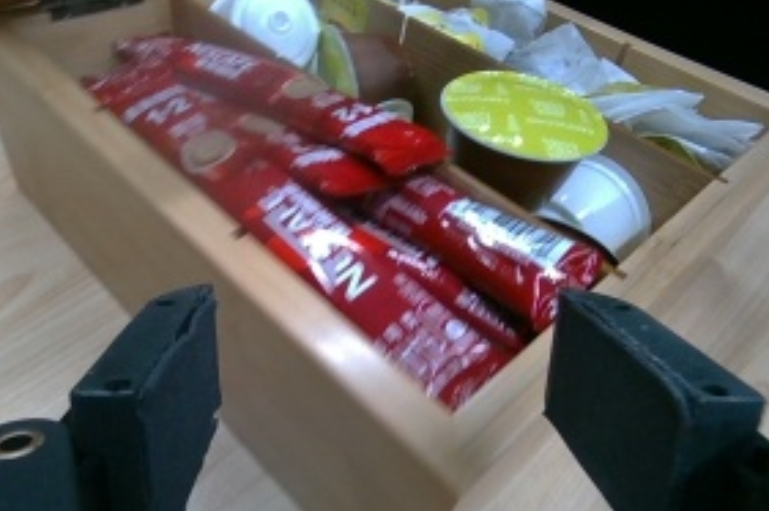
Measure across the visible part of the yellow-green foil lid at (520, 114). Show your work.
Physical span ≈ 5.2 cm
Edges: (441, 95), (606, 136)
Span in the image = √((606 - 441)² + (136 - 95)²) = 170 px
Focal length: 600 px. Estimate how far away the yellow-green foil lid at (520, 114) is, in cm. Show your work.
Distance = focal length · physical span / span in the image = 600 · 5.2 / 170 = 18.4 cm
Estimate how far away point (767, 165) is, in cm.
19.8
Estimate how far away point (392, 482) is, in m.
0.12
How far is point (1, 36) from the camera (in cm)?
20.0
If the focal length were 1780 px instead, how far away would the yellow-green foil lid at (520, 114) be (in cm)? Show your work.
Distance = focal length · physical span / span in the image = 1780 · 5.2 / 170 = 54.4 cm
